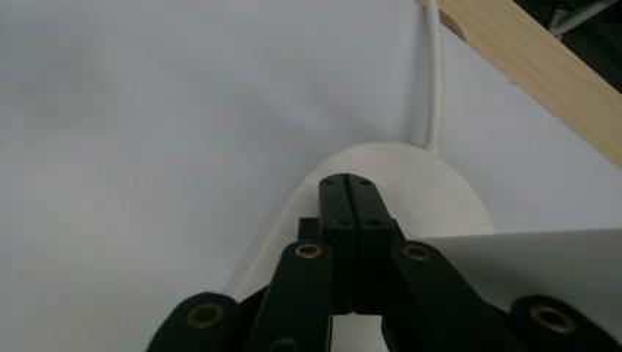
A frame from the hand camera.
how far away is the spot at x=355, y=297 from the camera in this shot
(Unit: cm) 7.6 centimeters.
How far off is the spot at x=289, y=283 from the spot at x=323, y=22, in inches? About 6.0 inches, straight-line.
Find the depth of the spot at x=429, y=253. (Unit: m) I'd estimate 0.069 meters.
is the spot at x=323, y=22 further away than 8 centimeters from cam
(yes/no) yes
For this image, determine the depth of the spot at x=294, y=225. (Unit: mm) It's 113 millimeters away.
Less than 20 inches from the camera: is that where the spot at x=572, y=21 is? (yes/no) no
